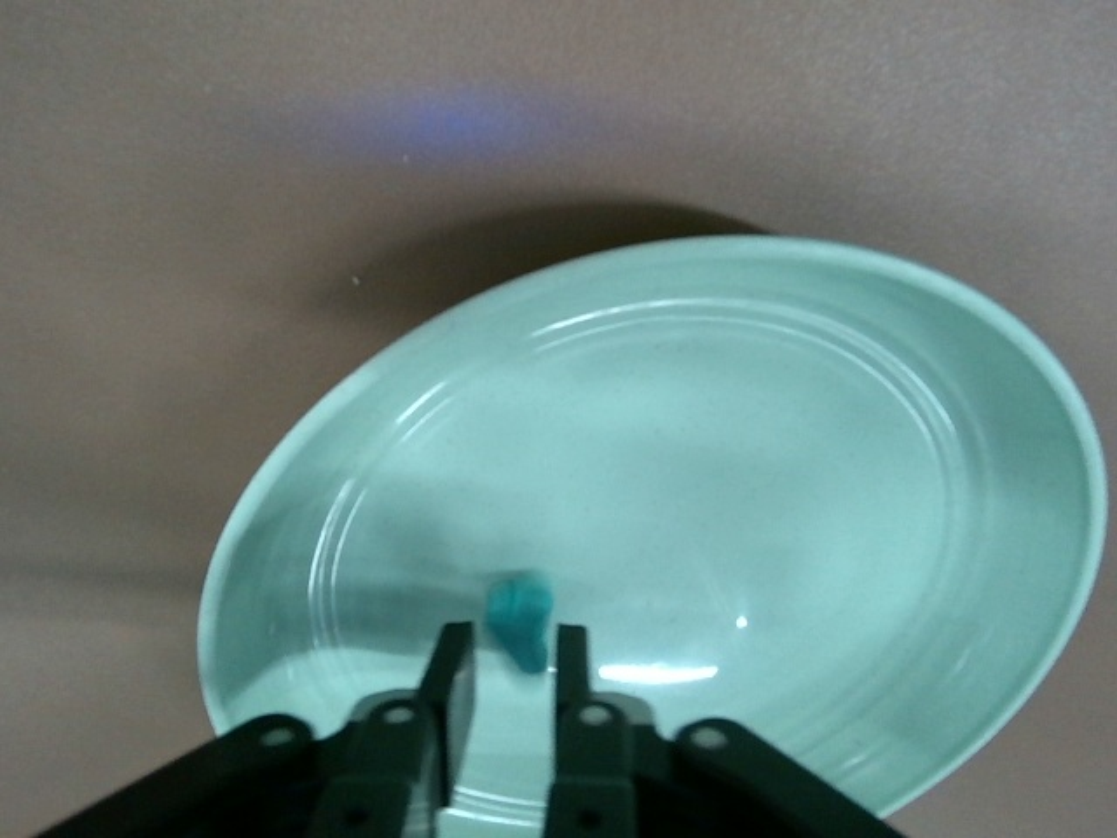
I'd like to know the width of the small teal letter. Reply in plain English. Just about 1.5 centimeters.
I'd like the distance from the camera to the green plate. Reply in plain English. The depth is 15.3 centimeters.
